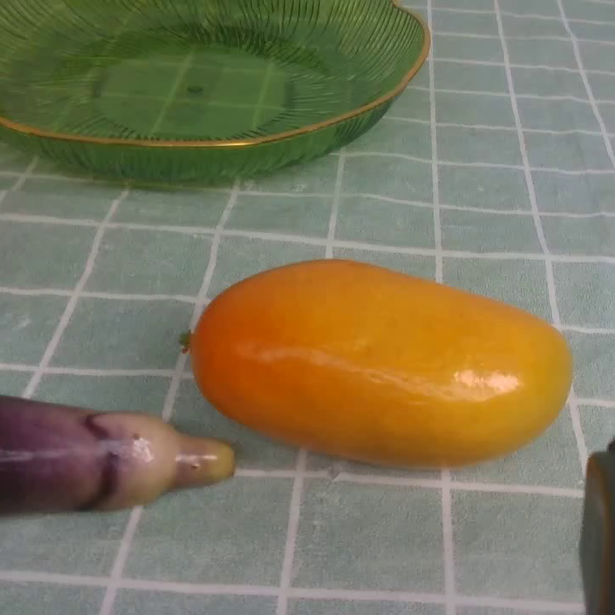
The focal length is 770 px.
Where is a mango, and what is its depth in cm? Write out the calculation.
Location: (383, 368)
Opposite edges: (199, 319), (557, 415)
Span in pixels = √((557 − 199)² + (415 − 319)²) = 371 px
Actual span ≈ 11.1 cm
Depth = focal length × actual span ÷ span in pixels = 770 × 11.1 ÷ 371 = 23.0 cm
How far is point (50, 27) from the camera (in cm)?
44.5
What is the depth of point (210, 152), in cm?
32.1
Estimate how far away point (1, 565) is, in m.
0.22
